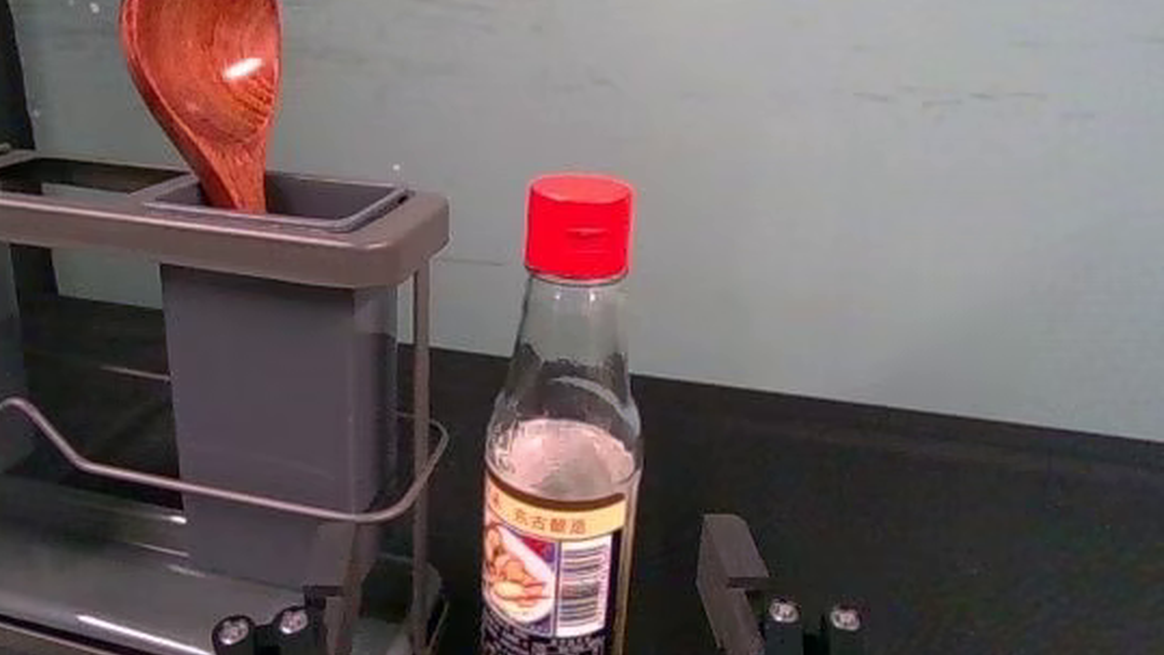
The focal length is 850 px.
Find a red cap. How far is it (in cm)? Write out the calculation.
Location: (575, 210)
Edges: (576, 280), (581, 176)
Size in pixels = sqrt((581 - 576)^2 + (280 - 176)^2) = 104 px
Physical size ≈ 2.9 cm
Distance = focal length * physical size / size in pixels = 850 * 2.9 / 104 = 23.7 cm
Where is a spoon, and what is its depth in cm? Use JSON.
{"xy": [201, 9], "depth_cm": 26.0}
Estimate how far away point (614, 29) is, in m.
0.75
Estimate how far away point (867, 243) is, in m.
0.75
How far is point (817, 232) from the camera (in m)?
0.76
